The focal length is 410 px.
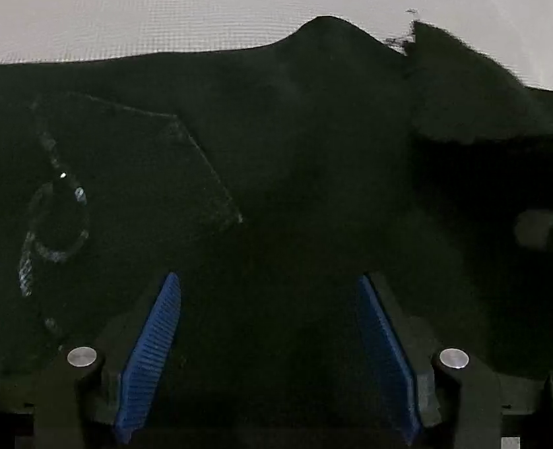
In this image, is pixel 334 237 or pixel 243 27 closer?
pixel 334 237

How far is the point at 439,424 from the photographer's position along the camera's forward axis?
68 mm

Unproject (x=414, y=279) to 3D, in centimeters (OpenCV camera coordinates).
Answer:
(6.1, 2.6, 17.2)

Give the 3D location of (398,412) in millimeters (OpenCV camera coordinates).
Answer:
(26, 41, 78)

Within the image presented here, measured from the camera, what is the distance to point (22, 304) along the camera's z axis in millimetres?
125

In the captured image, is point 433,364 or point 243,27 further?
point 243,27

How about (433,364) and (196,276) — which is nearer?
(433,364)

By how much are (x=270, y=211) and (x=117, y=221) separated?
62 mm

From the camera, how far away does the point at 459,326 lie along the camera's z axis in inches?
6.52

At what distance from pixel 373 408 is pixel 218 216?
10.0 centimetres

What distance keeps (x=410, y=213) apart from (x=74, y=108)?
0.520 ft

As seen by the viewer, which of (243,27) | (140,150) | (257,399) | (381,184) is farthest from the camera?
(243,27)

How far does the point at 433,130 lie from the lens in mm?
186

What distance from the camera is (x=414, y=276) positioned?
0.565ft

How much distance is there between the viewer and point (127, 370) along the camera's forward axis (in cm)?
7.5

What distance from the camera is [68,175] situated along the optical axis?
14.7 cm

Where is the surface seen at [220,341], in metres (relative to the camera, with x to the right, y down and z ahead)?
(-0.020, 0.044, 0.145)

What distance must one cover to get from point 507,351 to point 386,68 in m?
0.16

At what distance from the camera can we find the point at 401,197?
18.4 cm

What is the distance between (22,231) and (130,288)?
0.157ft

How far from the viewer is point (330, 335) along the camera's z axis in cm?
15.5

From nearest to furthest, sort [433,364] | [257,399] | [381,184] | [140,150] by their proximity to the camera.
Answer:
[433,364] → [257,399] → [140,150] → [381,184]
